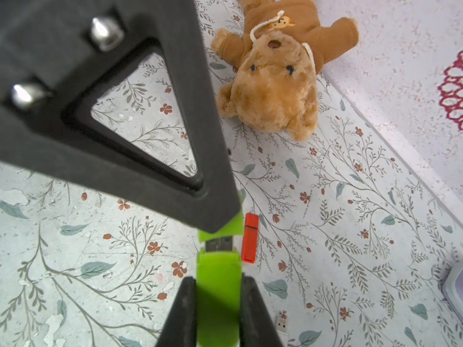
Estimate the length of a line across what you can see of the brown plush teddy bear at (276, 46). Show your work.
Physical size ≈ 18.7 cm
Opposite edges: (216, 33), (333, 59)
Size in pixels = √((333 - 216)² + (59 - 33)²) = 120 px
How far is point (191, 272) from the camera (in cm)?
25.4
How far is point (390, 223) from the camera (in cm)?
36.8
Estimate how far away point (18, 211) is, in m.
0.227
